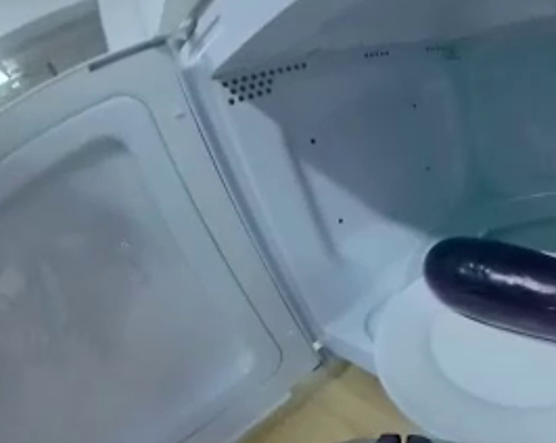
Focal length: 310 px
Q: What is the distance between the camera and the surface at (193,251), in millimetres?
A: About 199 millimetres from the camera.
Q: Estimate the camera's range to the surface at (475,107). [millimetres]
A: Looks like 283 millimetres.
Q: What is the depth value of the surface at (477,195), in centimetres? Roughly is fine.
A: That's 30 centimetres.
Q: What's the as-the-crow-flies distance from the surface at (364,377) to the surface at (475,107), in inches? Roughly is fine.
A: They're about 11 inches apart.
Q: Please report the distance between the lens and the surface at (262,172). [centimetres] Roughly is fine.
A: It's roughly 20 centimetres from the lens.
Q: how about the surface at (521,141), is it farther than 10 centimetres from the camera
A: yes
